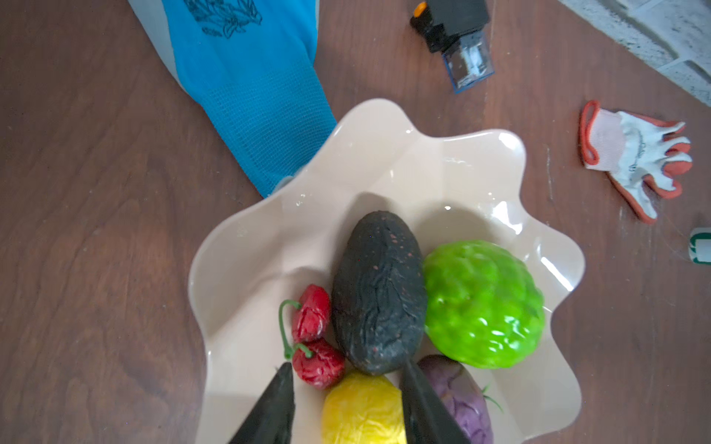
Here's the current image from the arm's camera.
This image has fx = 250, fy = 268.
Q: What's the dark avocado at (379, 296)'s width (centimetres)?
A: 5.5 centimetres.
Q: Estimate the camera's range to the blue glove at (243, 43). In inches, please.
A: 5.9 inches.
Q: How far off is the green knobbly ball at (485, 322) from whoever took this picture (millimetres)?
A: 137 millimetres.
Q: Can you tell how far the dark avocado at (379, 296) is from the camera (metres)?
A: 0.134 metres.
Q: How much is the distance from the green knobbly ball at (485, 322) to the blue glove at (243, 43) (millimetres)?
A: 207 millimetres.
